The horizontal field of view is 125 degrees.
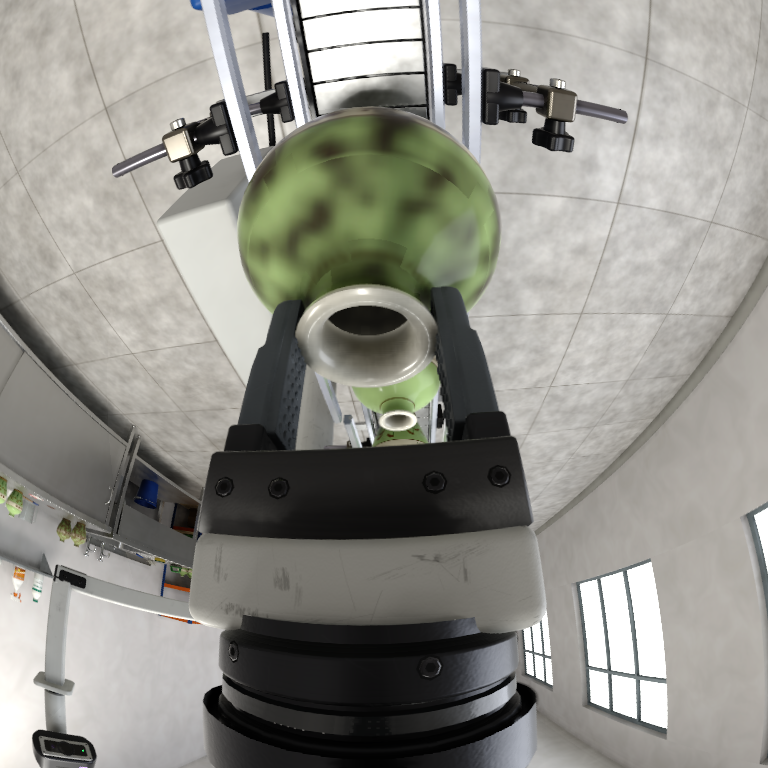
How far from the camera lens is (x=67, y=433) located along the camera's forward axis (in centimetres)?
158.6

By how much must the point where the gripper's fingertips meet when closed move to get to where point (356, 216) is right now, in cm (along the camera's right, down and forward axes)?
(-0.3, -2.8, -2.0)

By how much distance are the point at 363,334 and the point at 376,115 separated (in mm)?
117

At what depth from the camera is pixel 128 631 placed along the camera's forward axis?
2.185m

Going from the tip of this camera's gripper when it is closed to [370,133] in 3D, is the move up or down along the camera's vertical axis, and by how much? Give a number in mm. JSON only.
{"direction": "up", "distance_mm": 59}

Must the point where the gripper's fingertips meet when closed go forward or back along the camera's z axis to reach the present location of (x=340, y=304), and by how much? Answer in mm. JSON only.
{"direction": "back", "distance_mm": 27}

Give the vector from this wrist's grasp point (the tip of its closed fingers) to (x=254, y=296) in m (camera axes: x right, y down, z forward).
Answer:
(-0.136, -0.069, 0.234)

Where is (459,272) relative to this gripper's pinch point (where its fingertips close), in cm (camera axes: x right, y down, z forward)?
(3.5, -1.5, 0.1)

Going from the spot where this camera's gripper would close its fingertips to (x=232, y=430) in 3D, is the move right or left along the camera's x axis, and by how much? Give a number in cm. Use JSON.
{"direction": "left", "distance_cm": 3.4}

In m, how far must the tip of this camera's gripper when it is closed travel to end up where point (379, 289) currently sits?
0.031

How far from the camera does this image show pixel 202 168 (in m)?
0.212

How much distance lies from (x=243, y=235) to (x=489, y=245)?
0.100 meters

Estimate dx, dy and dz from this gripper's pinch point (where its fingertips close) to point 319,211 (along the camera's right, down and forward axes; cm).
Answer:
(-1.6, -3.1, -2.0)

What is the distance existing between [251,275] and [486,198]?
101mm

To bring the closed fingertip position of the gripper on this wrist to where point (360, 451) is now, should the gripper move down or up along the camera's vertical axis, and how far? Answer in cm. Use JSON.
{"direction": "down", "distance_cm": 4.1}

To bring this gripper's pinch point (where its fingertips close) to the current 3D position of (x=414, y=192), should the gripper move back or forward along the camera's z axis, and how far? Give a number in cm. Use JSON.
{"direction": "back", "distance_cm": 2.2}

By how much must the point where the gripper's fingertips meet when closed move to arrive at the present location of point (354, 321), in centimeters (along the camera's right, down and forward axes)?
(-1.2, -0.9, 7.8)

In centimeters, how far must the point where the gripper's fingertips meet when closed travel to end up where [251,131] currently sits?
19.7

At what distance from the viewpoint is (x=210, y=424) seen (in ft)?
7.421

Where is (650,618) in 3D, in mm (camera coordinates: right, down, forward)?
(2590, 2279, 2180)
